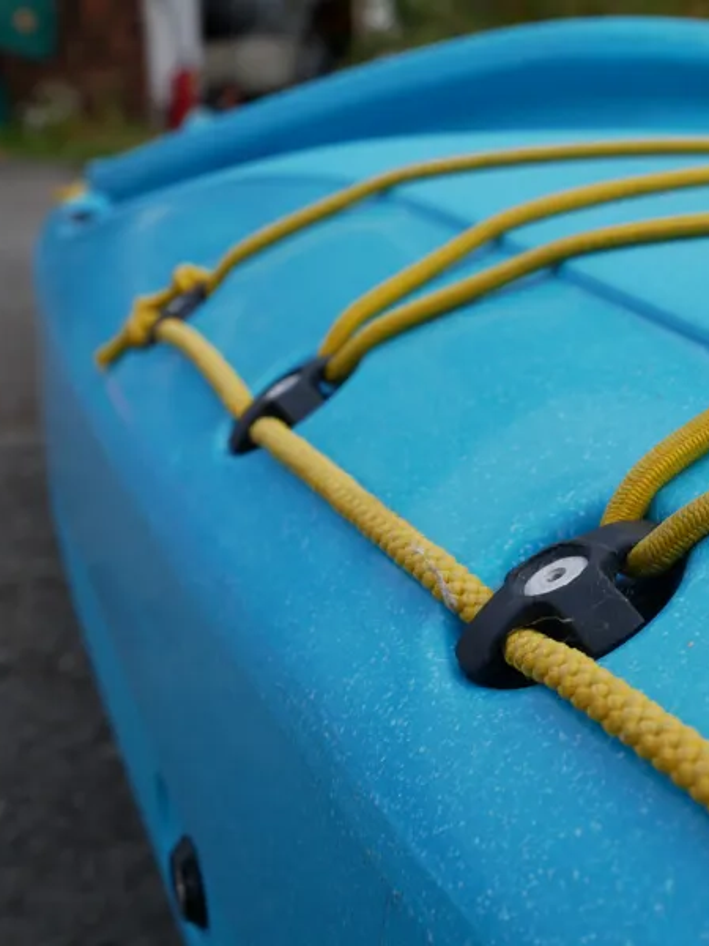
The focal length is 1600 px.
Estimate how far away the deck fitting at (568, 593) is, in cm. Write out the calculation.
Edges: (462, 672), (683, 562)
Physical span ≈ 3.8 cm
Apparent span = √((683 - 462)² + (672 - 562)²) = 247 px
Depth = focal length × physical span / apparent span = 1600 × 3.8 / 247 = 24.6 cm
